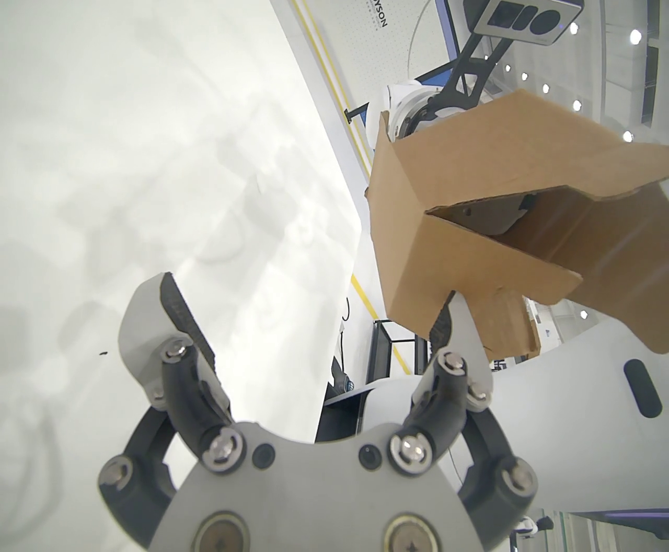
Find the depth of the surface at (432, 43).
Answer: 207.1 centimetres
Work out how far the surface at (443, 539) is from the camera's viewpoint.
Answer: 4.5 centimetres
camera to the surface at (165, 338) distance pls
Answer: 7.8 centimetres
Determine whether the surface at (563, 77) or the surface at (342, 424) is closer to the camera.
Answer: The surface at (342, 424)
